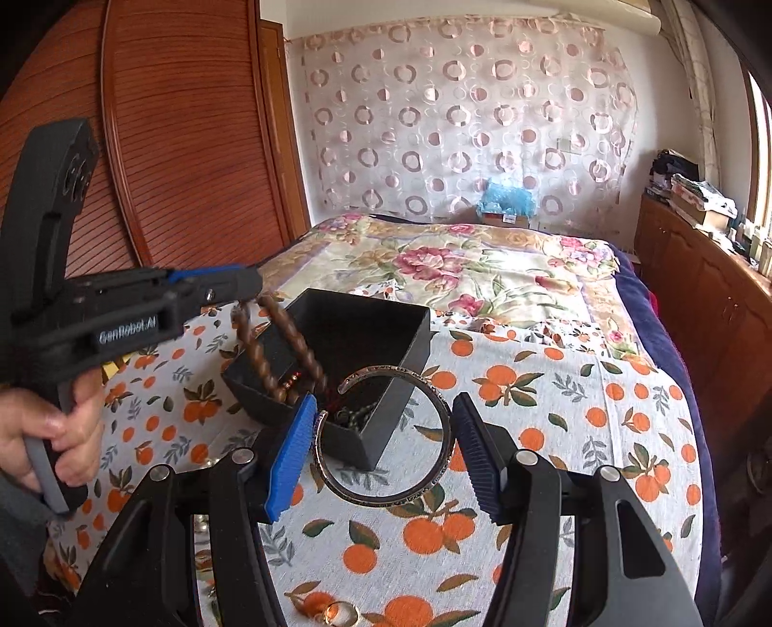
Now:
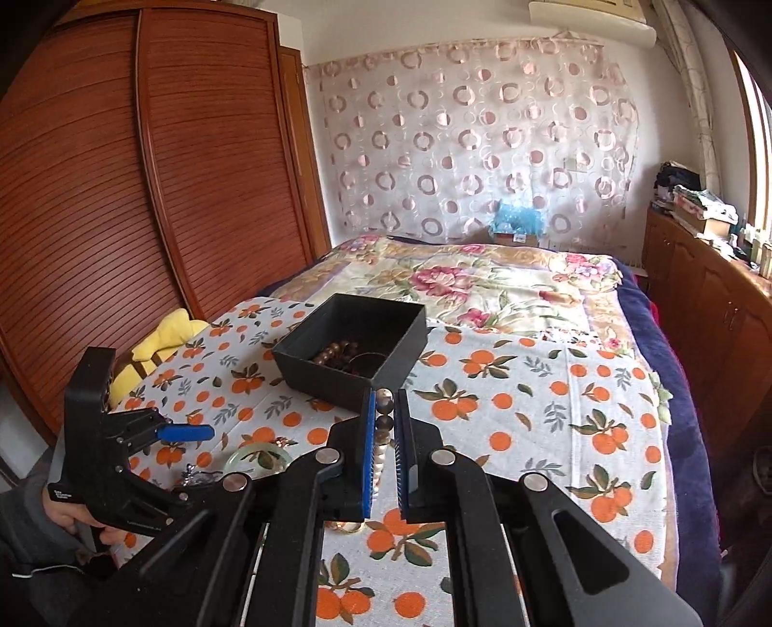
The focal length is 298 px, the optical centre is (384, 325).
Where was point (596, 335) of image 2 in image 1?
[598, 327]
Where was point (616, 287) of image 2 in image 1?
[614, 275]
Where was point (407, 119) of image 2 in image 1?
[393, 94]
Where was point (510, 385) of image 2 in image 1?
[539, 416]
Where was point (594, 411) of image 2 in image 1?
[635, 446]
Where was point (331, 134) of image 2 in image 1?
[311, 109]
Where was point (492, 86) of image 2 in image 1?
[485, 62]
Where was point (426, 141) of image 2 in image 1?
[412, 116]
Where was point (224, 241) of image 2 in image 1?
[192, 224]
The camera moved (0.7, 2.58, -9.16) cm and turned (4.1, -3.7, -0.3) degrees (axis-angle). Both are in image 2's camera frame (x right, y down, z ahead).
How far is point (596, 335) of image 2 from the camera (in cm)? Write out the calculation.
In image 1: (598, 327)
Lens distortion: too large to triangulate
Estimated depth ~ 72.1 cm
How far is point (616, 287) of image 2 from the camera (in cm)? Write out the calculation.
In image 1: (614, 275)
Lens distortion: too large to triangulate
Estimated depth ~ 92.6 cm
